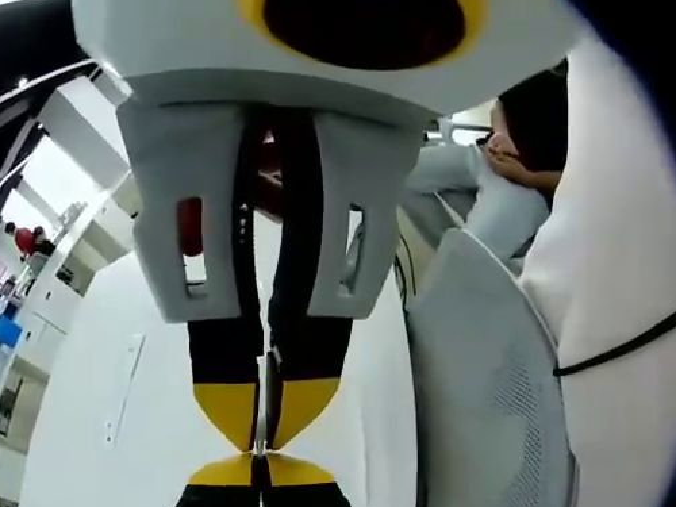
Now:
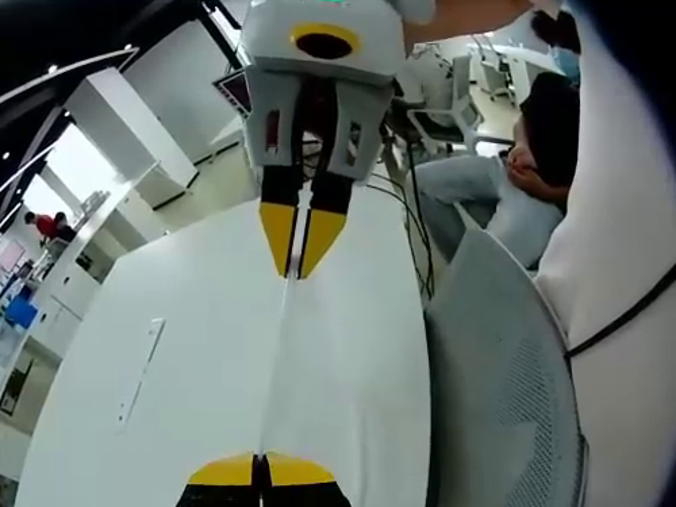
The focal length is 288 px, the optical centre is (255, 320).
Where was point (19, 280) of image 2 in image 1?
[3, 298]
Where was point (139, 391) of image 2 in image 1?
[124, 410]
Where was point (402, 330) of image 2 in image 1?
[383, 337]
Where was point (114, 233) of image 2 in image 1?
[93, 244]
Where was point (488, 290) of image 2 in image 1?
[472, 295]
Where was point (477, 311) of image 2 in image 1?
[461, 317]
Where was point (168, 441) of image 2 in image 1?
[156, 461]
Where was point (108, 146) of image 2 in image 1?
[82, 156]
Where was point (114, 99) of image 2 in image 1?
[85, 109]
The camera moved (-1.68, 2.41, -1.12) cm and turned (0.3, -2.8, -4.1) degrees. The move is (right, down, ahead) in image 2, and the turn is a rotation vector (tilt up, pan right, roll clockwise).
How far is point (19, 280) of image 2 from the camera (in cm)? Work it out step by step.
Same point in image 1: (3, 298)
Lens distortion: too large to triangulate
Depth: about 361.3 cm
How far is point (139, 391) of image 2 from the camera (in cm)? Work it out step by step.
Same point in image 1: (124, 410)
Lens distortion: too large to triangulate
Depth: about 59.3 cm
